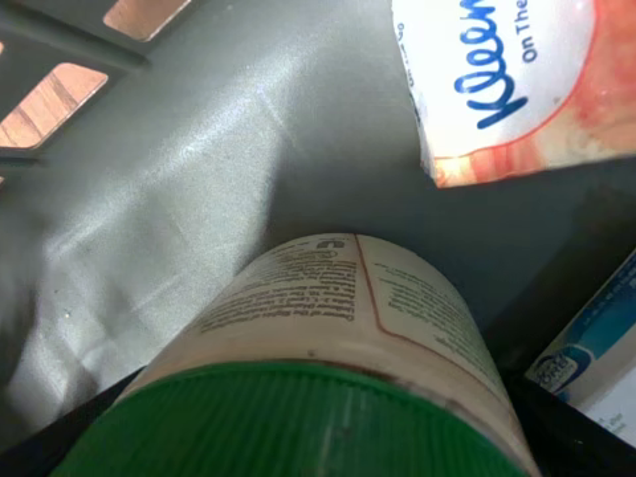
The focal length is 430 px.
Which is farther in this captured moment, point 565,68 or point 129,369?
point 129,369

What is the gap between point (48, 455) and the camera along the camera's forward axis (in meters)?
0.06

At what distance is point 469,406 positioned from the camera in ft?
0.20

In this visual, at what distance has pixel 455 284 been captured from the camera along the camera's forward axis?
4.09 inches

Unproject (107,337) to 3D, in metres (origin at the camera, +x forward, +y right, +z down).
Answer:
(0.126, -0.062, 0.029)

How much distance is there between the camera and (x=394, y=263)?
93mm

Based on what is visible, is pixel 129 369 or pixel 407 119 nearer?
pixel 407 119

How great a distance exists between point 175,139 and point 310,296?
56mm

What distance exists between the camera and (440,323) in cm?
7.8

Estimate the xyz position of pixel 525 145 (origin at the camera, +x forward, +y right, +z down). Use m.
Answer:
(0.068, 0.033, -0.015)

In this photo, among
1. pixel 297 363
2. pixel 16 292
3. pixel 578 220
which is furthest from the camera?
pixel 16 292

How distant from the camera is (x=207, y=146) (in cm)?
10.5

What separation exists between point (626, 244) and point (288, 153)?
79 mm

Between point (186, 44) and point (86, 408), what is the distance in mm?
74

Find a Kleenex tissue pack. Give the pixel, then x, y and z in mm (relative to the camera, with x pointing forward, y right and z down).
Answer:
(557,80), at (63, 36, -24)

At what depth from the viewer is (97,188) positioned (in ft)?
0.37

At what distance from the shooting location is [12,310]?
0.411 ft

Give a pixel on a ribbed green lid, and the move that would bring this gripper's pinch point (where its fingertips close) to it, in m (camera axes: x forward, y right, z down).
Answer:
(305, 422), offset (-0.043, -0.001, -0.011)

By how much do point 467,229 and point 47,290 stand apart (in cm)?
11.7
